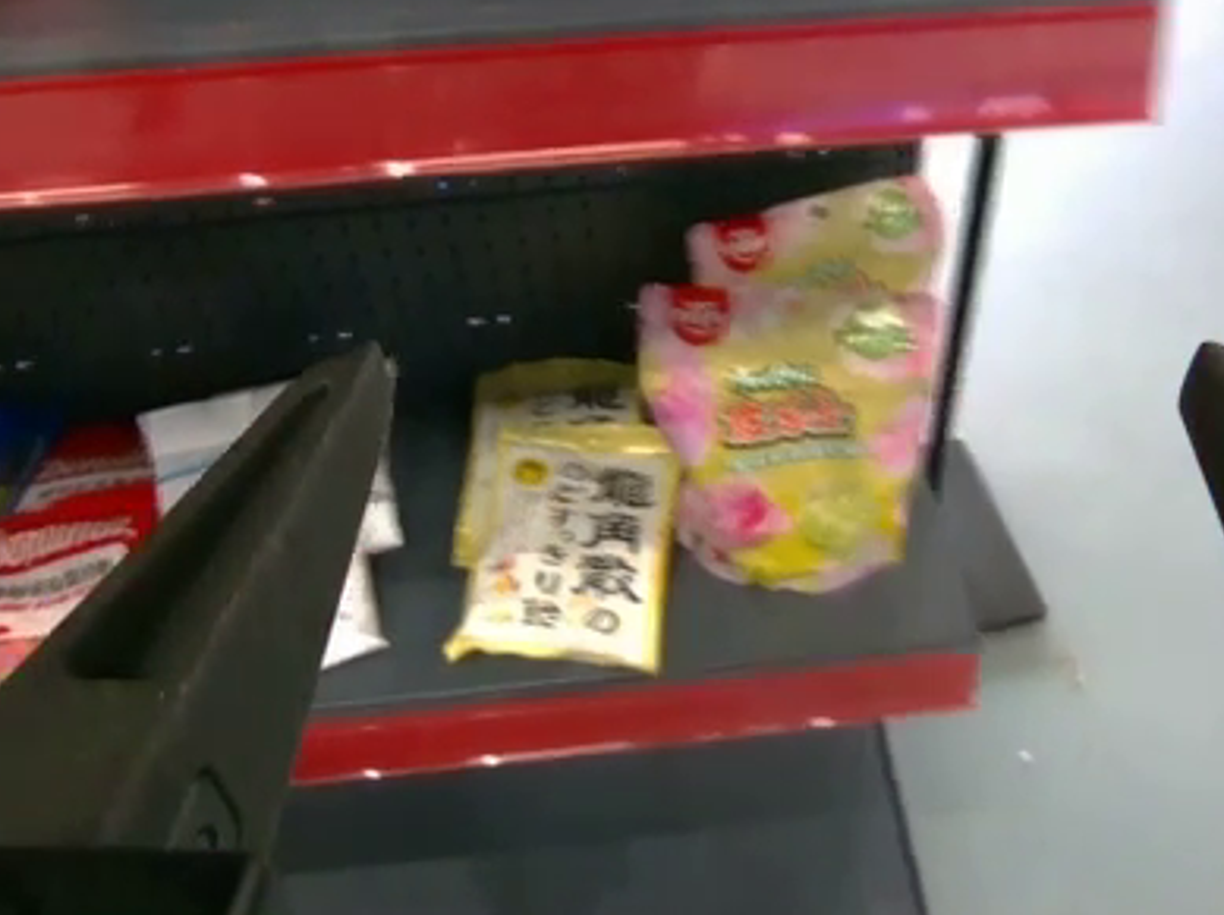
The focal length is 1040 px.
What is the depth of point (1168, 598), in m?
1.303
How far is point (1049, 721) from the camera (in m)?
1.187
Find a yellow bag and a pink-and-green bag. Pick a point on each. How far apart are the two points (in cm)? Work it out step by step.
Yellow bag: at (564, 558), depth: about 68.7 cm
Pink-and-green bag: at (807, 400), depth: about 61.7 cm
Offset in the image plane: about 18.4 cm
Depth offset = 68.7 - 61.7 = 7.0 cm
Straight-line distance = sqrt(offset in the image plane^2 + depth offset^2) = sqrt(18.4^2 + 7.0^2) = 19.7 cm
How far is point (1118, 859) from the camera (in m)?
1.079
